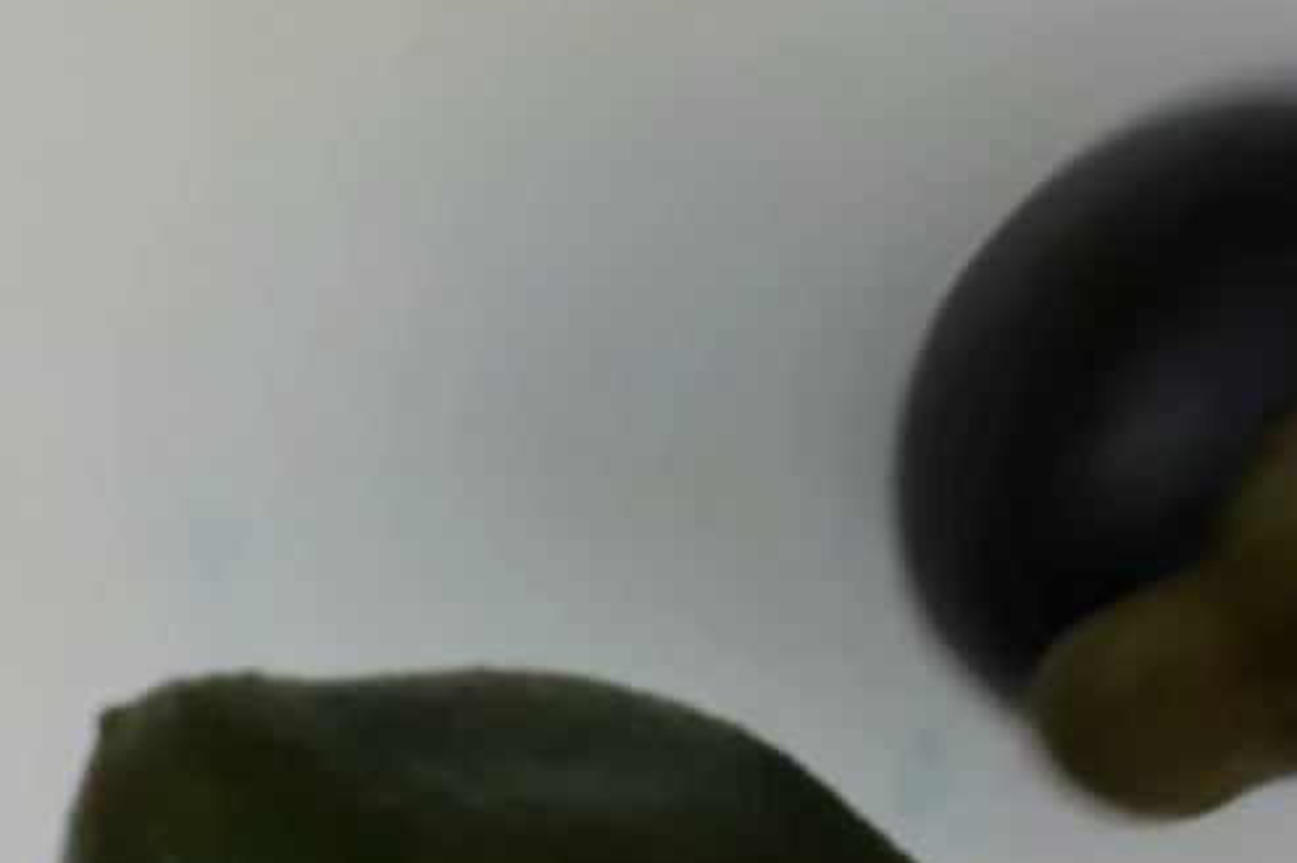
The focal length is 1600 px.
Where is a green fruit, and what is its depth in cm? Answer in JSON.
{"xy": [1161, 709], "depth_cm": 15.1}
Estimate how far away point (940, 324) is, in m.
0.192
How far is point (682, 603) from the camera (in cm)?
20.6
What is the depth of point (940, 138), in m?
0.186
